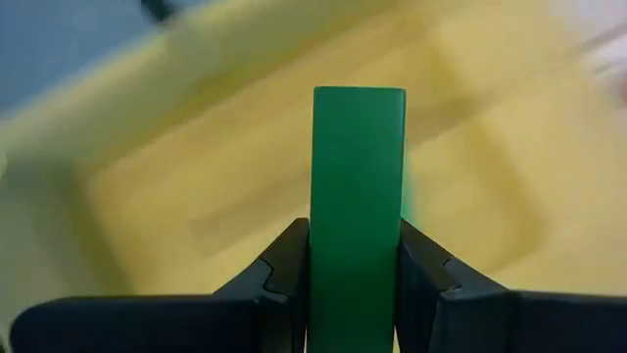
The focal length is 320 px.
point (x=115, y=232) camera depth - 0.192 m
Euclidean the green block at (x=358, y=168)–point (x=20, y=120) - 0.170 m
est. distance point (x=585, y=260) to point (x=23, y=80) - 0.359 m
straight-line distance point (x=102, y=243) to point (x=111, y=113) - 0.078 m
